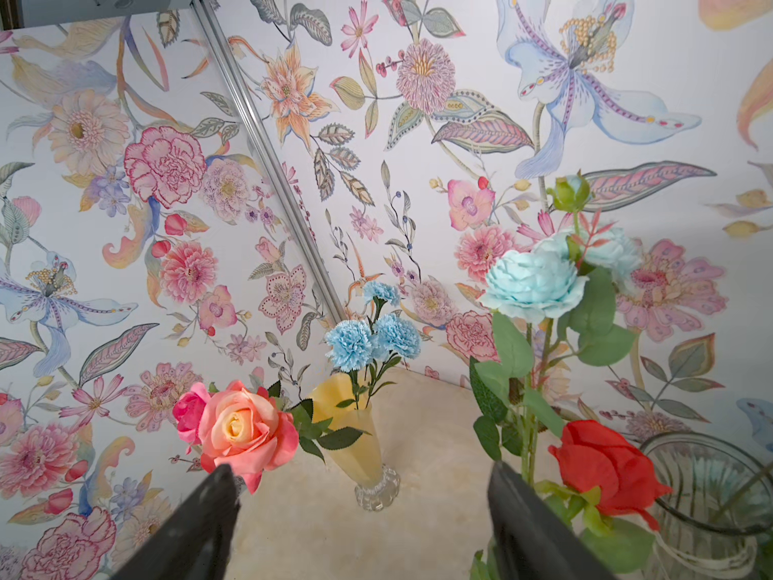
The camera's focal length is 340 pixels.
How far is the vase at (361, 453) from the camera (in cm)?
64.1
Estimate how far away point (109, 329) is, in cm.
69.1
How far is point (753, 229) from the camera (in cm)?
36.4
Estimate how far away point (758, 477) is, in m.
0.308
